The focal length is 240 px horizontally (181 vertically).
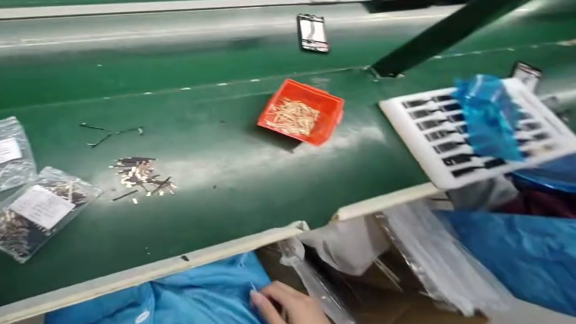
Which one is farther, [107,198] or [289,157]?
[289,157]

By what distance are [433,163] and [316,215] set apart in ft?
0.961

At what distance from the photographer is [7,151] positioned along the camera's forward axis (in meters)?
0.254

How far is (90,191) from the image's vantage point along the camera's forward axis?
12.27 inches

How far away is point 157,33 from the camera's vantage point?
43.8 cm

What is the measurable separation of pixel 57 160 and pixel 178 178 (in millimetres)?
202

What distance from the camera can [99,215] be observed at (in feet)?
1.039

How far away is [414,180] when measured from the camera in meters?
0.629

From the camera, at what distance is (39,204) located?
10.43 inches

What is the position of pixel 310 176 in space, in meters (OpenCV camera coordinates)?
(0.038, 0.033, 0.504)

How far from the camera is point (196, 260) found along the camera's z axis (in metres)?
0.377

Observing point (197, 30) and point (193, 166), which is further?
point (197, 30)

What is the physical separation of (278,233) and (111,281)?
0.268 m

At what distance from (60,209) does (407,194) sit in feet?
2.033

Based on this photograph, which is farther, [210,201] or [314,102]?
[314,102]

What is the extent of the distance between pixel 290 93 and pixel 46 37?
1.834 feet

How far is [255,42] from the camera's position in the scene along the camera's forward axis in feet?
1.757

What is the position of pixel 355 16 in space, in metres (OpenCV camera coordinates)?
(0.202, -0.560, 0.714)

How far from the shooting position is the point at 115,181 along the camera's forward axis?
33.4cm

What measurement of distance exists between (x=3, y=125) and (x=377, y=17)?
3.294ft

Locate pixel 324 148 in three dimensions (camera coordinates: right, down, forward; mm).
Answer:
(69, -37, 529)
